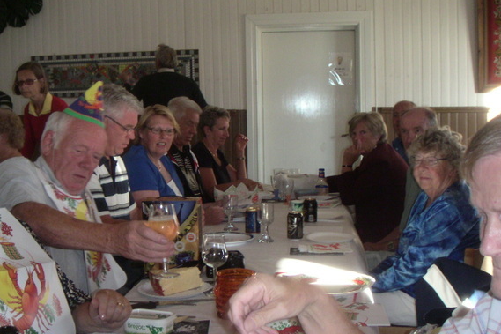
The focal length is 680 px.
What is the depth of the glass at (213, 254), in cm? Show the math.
Opposite edges: (214, 233), (214, 281)
Actual size ~ 15.1 cm
Size in pixels = 281 - 233 = 48 px
Depth = focal length * actual size / size in pixels = 680 * 15.1 / 48 = 213.9 cm
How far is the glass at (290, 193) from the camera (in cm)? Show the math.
Opposite edges: (289, 178), (289, 203)
Actual size ~ 14.7 cm
Size in pixels = 203 - 178 = 25 px
Depth = focal length * actual size / size in pixels = 680 * 14.7 / 25 = 399.8 cm
